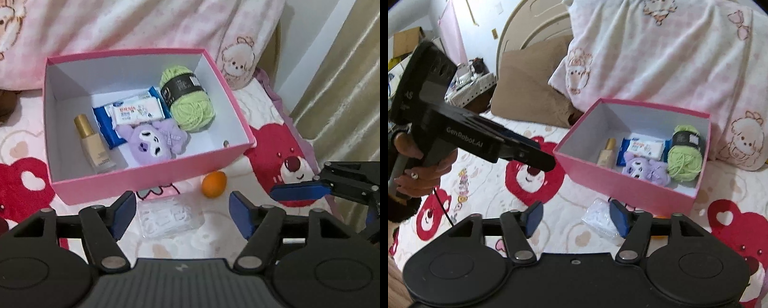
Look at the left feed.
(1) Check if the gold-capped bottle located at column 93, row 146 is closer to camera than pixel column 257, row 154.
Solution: Yep
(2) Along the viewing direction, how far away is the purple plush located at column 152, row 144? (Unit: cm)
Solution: 36 cm
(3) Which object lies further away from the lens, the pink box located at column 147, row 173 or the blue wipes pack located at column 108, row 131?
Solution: The blue wipes pack
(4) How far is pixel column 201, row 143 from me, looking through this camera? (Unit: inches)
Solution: 17 in
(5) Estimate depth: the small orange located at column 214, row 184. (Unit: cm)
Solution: 37 cm
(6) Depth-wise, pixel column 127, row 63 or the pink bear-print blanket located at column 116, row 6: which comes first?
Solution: The pink bear-print blanket located at column 116, row 6
